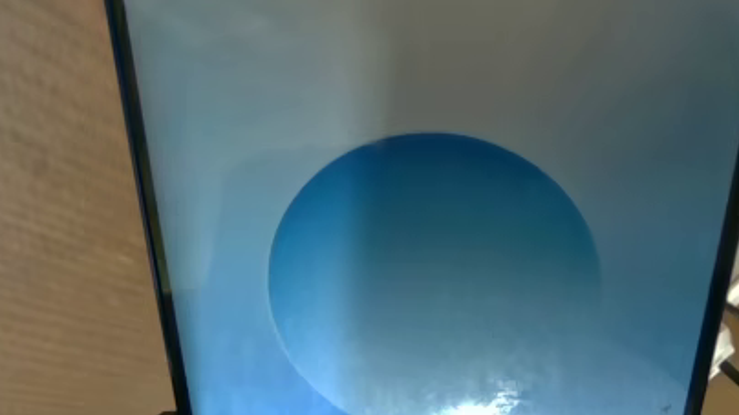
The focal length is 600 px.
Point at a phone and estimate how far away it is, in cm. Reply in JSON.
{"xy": [445, 90], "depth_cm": 7.1}
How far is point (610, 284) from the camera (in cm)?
7.9
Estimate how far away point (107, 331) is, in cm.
18.7
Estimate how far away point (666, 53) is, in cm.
6.8
